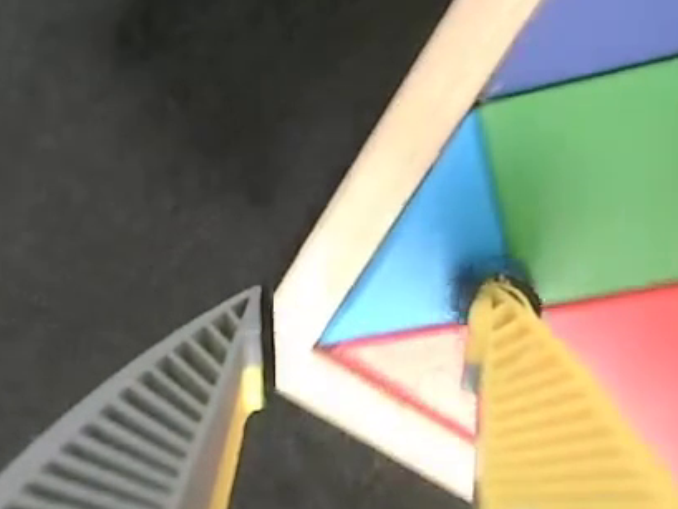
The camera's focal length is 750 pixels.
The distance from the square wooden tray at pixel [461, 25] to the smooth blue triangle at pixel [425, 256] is 37 mm.
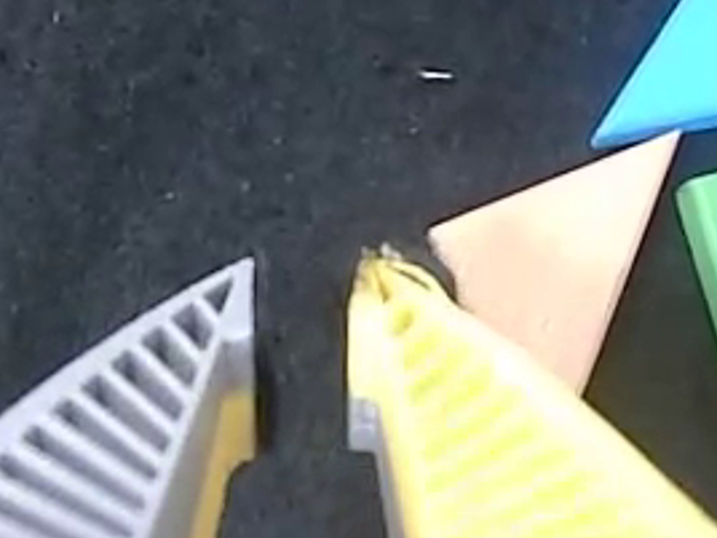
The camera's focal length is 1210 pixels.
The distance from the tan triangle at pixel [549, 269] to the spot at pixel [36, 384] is 65 mm.
